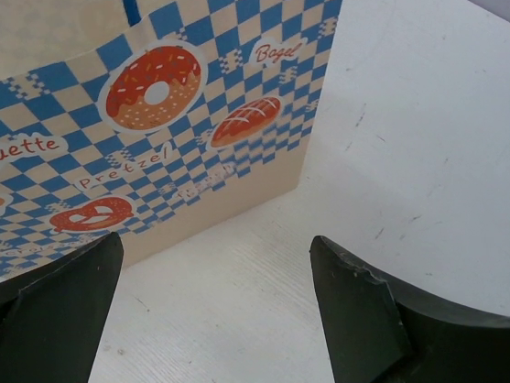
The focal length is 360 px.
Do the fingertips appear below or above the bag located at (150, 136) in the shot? The fingertips appear below the bag located at (150, 136) in the shot.
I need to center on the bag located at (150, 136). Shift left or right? The answer is left.
